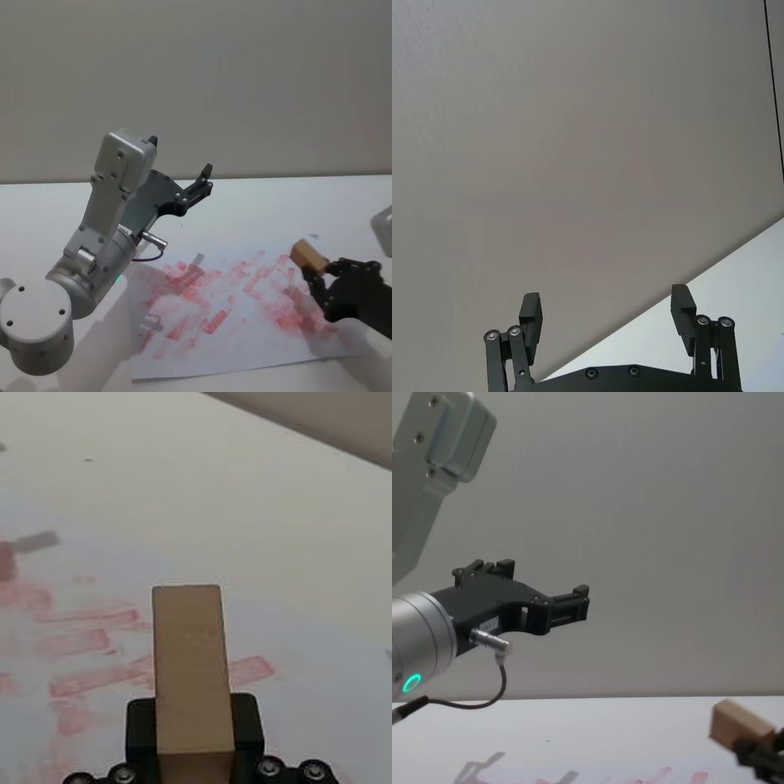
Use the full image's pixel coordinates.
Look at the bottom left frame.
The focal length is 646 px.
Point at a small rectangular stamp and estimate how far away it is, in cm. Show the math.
Pixel: (190, 682)
Opposite edges: (155, 688), (229, 685)
Span in the image = √((229 − 155)² + (688 − 685)²) = 74 px
Real span ≈ 1.8 cm
Depth = focal length × real span / span in the image = 646 × 1.8 / 74 = 15.7 cm
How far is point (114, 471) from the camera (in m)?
0.380
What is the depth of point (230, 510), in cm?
36.3
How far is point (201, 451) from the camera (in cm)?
39.8
